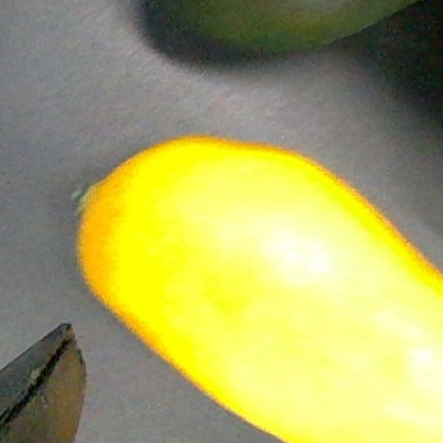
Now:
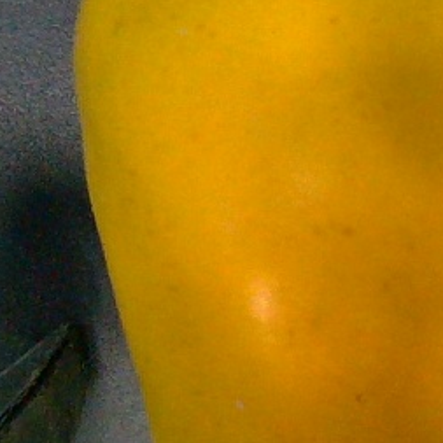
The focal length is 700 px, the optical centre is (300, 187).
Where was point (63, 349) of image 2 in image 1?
on the gripper
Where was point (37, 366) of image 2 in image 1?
on the gripper
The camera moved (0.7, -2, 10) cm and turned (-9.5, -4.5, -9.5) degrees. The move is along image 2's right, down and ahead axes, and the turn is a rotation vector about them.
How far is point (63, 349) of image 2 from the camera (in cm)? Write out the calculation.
Same point in image 1: it moves with the camera, so can't triangulate
Estimated depth: about 9.2 cm
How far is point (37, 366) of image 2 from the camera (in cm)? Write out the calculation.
Same point in image 1: it moves with the camera, so can't triangulate
Estimated depth: about 8.6 cm
